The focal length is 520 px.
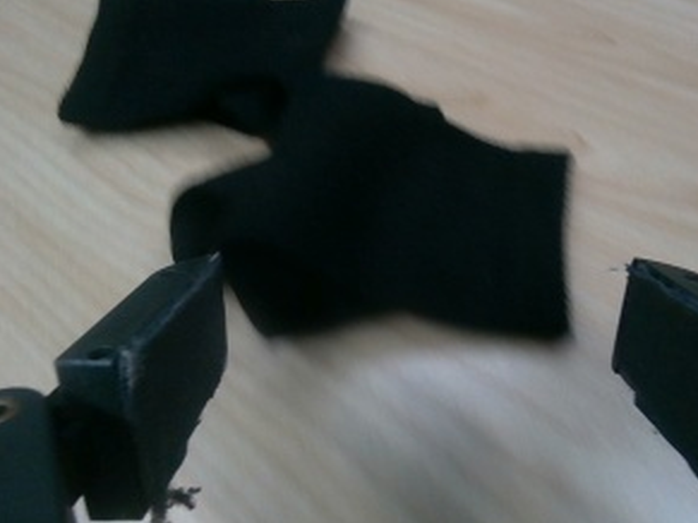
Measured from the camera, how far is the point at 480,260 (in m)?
0.156

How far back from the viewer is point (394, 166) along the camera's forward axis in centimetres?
16.4

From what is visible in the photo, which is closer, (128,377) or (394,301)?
(128,377)

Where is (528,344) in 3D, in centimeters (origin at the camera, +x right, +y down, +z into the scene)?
(5.1, 2.3, 14.6)

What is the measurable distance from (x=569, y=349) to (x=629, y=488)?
37 mm

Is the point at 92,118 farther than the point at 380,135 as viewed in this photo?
Yes

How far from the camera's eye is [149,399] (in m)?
0.070

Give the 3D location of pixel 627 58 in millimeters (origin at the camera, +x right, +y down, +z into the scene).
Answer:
(115, -84, 210)

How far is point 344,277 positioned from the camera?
0.152m

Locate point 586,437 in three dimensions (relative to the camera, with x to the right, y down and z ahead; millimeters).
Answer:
(61, 45, 130)

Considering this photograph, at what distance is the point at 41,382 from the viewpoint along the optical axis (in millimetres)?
154

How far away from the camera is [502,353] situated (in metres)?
0.145

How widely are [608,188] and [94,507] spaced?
0.558ft

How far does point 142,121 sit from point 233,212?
0.309 feet

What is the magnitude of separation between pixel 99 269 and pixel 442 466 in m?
0.125

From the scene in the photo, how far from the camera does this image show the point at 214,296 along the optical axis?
9.4 centimetres

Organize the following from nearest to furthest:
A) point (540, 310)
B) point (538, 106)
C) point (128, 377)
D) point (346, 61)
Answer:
point (128, 377)
point (540, 310)
point (538, 106)
point (346, 61)

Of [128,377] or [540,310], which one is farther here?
[540,310]

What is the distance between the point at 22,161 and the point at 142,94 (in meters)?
0.055

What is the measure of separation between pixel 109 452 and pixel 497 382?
102 millimetres

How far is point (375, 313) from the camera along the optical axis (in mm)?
155

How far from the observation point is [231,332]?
0.516 ft

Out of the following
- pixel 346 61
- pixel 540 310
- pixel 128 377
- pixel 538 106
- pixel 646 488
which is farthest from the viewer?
pixel 346 61
